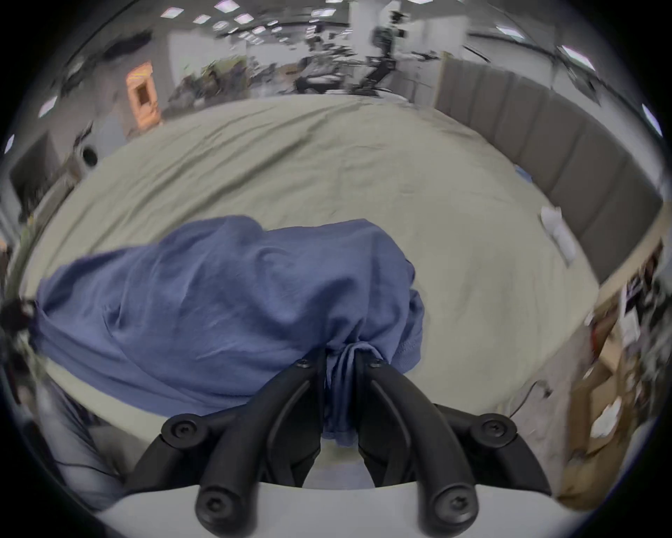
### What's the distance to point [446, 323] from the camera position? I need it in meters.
0.138

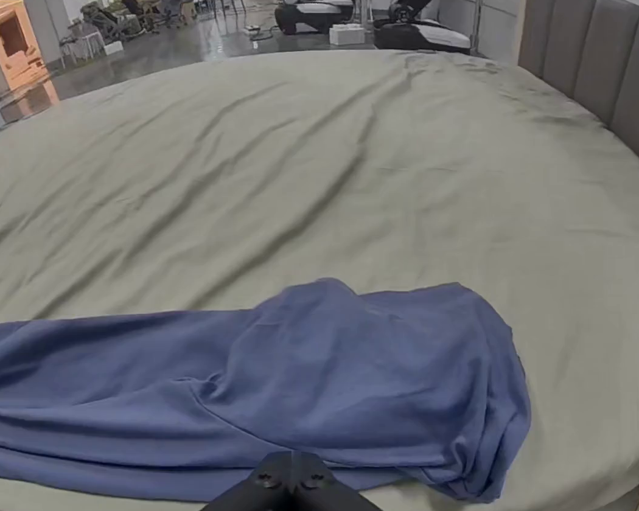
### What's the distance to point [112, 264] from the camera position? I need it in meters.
0.316

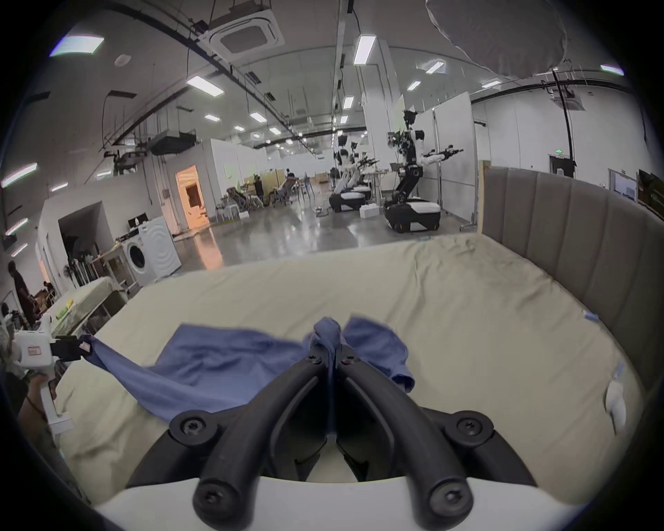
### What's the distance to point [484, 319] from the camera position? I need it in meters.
0.365

